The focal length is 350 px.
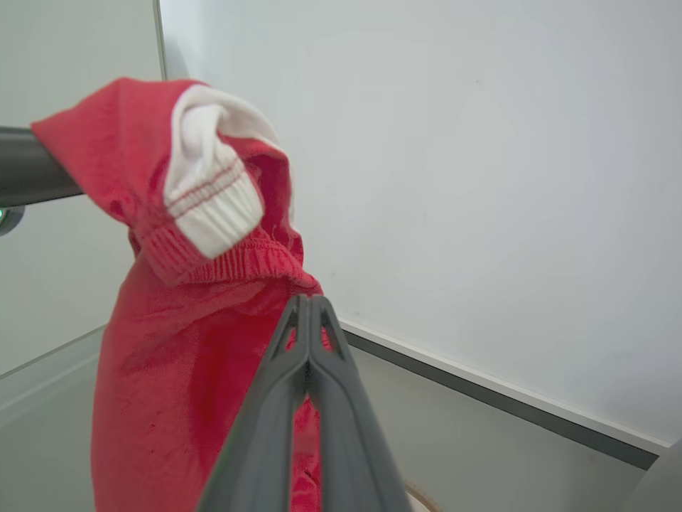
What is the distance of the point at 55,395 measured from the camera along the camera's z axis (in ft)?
2.256

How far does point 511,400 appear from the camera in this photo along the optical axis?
0.714 metres

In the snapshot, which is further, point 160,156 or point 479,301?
point 479,301

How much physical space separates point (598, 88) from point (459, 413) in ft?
1.981

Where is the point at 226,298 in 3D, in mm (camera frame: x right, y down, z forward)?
(-37, 14, 109)

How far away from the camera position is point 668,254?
51.7 centimetres

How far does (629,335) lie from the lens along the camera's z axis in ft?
1.881

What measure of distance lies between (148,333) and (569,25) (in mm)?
644

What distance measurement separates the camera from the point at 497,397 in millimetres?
728

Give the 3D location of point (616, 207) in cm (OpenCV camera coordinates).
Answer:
(40.5, -7.1, 53.5)

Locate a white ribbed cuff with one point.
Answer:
(222, 215)

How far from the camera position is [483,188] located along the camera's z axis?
629 millimetres

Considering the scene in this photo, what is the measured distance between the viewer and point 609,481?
1.871 feet

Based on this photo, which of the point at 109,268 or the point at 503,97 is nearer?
the point at 503,97

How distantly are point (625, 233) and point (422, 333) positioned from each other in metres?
0.407

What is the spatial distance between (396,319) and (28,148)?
2.543 ft

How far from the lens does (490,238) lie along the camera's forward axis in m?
0.647

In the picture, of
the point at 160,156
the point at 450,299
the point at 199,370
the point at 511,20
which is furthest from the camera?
the point at 450,299
